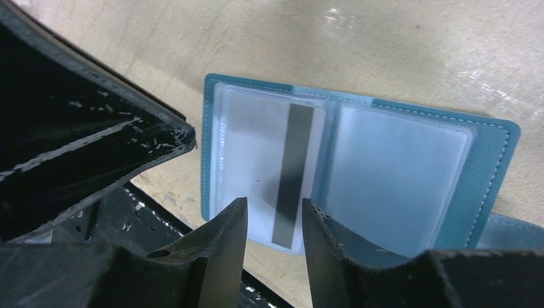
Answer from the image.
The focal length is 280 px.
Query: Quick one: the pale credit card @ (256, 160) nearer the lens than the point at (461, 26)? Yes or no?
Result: No.
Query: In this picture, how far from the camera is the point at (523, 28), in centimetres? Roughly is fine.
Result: Around 11cm.
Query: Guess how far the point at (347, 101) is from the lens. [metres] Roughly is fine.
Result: Around 0.14m.
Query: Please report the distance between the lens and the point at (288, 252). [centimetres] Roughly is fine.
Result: Around 17cm.
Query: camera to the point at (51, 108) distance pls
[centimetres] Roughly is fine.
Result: Around 9cm.
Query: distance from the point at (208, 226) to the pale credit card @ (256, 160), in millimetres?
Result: Around 70mm.
